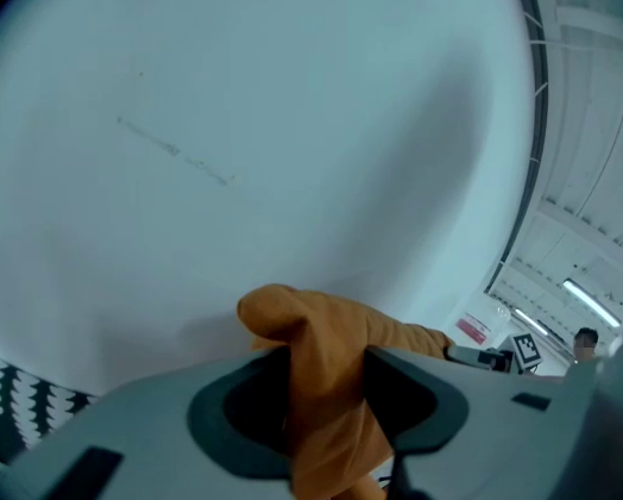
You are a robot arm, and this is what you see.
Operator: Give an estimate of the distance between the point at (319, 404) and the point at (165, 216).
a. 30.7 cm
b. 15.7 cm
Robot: b.
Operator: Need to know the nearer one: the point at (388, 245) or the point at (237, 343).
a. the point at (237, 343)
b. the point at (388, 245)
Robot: a.
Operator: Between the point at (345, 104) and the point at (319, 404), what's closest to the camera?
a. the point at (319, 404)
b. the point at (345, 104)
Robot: a.
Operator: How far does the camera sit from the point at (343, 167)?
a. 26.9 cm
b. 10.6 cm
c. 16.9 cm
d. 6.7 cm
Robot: c.
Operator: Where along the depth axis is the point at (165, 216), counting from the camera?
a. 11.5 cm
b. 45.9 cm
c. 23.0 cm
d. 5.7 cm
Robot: a.
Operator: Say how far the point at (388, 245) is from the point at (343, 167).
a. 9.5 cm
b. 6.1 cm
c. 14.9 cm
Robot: c.
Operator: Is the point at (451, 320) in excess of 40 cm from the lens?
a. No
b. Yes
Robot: b.
